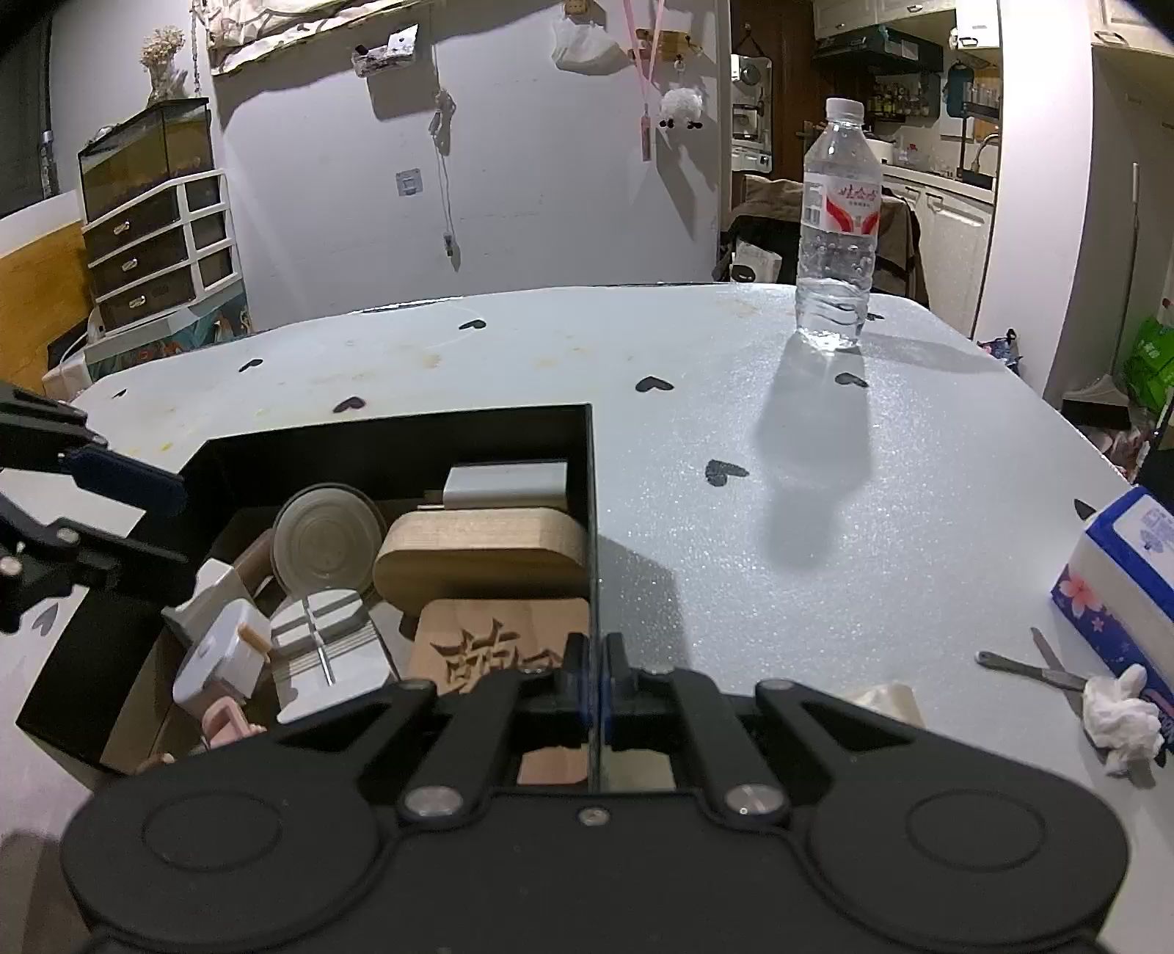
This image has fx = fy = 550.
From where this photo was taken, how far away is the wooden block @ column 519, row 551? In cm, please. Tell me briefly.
It's roughly 19.5cm from the lens.
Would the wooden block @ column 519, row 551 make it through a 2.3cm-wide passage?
No.
